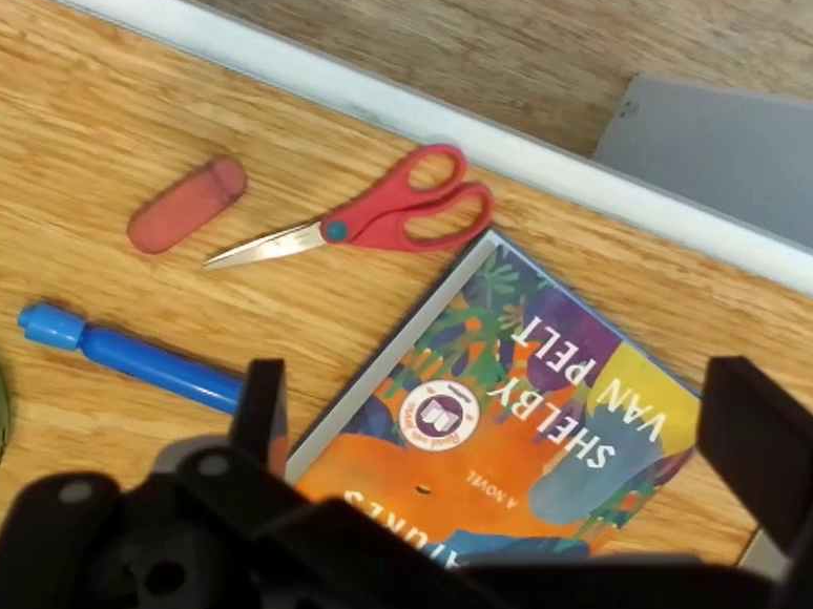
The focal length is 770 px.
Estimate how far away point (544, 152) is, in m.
0.364
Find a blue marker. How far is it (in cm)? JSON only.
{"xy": [51, 324], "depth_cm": 35.2}
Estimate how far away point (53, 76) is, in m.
0.328
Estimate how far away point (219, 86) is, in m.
0.334
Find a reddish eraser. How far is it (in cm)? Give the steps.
Location: (201, 195)
Edges: (132, 243), (241, 167)
Span in the image = sqrt((241 - 132)^2 + (243 - 167)^2) = 133 px
Actual span: about 5.9 cm
Depth = focal length * actual span / span in the image = 770 * 5.9 / 133 = 34.2 cm
